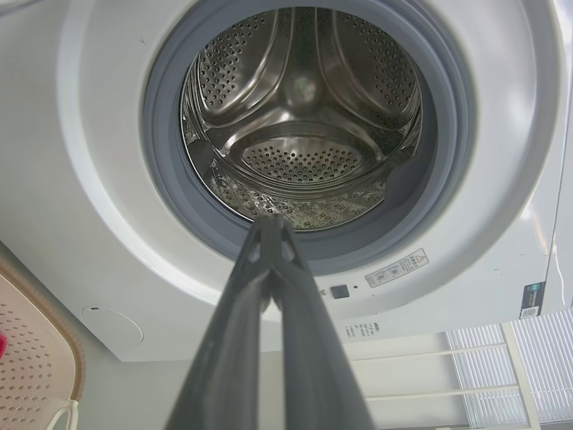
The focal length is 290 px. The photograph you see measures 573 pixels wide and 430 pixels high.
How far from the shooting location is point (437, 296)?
0.389 metres

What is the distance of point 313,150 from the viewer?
0.724m

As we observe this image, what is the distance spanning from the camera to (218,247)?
0.395 meters

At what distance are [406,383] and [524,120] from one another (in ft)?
8.093

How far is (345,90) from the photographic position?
0.633 meters

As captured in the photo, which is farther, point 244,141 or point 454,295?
point 244,141

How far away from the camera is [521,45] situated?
244mm

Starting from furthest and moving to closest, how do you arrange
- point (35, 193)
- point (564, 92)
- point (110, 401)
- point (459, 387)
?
point (459, 387) > point (110, 401) > point (35, 193) > point (564, 92)

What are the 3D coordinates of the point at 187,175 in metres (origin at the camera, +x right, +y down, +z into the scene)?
(-0.133, -0.053, 0.389)

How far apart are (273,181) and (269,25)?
0.352m

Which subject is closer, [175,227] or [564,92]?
[564,92]

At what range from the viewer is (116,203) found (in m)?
0.368

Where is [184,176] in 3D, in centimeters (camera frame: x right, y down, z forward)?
(-13.3, -5.0, 37.9)

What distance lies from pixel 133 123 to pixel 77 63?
0.076 meters

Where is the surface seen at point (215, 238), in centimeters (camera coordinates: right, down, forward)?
(-9.4, 3.1, 38.8)

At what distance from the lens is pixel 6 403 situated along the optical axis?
1.180 ft

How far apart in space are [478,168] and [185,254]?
0.371 meters

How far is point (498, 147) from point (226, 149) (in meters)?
0.574

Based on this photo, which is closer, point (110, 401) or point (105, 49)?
point (105, 49)

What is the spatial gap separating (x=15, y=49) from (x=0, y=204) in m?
0.222

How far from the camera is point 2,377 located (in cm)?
37.4

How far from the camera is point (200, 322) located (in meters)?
0.462

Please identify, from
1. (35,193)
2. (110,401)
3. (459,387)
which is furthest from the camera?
(459,387)
